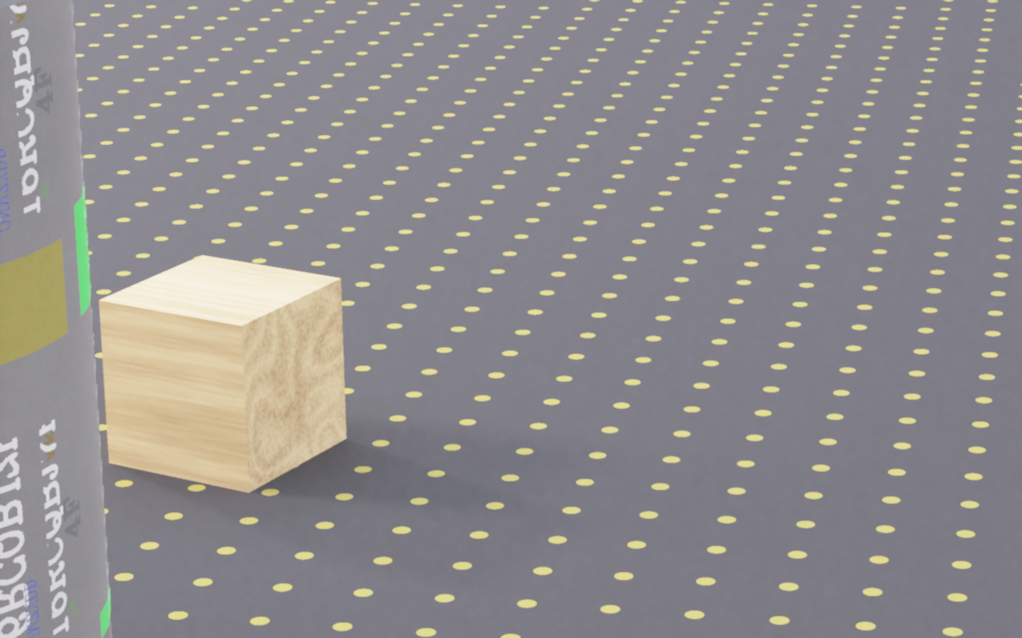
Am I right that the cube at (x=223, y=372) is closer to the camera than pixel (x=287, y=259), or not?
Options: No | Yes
Yes
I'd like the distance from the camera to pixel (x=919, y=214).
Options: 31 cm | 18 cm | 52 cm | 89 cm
89 cm
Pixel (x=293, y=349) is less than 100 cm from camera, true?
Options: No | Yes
Yes
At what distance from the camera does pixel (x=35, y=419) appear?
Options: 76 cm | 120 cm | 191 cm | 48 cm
48 cm
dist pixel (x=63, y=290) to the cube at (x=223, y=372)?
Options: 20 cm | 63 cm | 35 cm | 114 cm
20 cm
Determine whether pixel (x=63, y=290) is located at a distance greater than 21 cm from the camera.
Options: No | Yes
Yes
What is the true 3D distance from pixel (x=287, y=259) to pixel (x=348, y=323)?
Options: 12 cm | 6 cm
6 cm
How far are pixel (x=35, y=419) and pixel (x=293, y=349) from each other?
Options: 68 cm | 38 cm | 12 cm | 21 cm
21 cm
